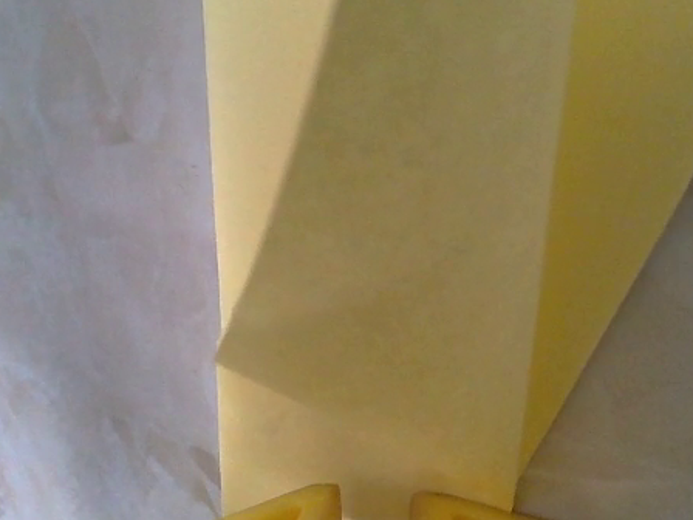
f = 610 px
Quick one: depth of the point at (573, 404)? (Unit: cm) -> approximately 6.8 centimetres
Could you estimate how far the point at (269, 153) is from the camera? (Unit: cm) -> approximately 9.2 centimetres
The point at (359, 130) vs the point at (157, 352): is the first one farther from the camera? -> no
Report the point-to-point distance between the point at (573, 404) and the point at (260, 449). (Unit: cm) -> approximately 6.4 centimetres
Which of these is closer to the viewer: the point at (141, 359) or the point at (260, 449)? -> the point at (260, 449)
